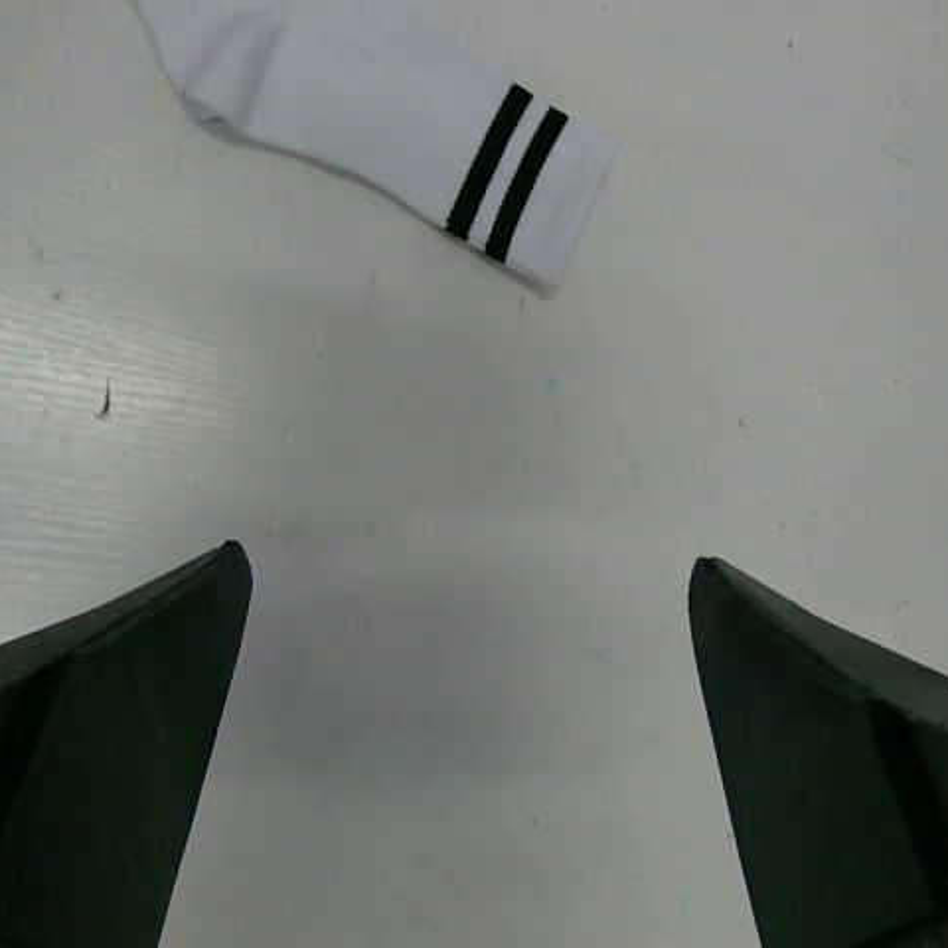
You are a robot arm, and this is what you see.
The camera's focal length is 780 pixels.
The white ribbed fabric sock: how far in front of the fingers, along the direction the hand points (cm)? Answer in JSON.
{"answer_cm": 22.1}

How far is the striped cuff beyond where the jaws currently end, along the gripper axis (cm)? Answer in JSON.
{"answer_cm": 22.2}

The white ribbed fabric sock, left of the hand or right of it? Answer in JSON.
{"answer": "left"}

Left of the end effector or right of it, where's the striped cuff? Answer in JSON.
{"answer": "right"}

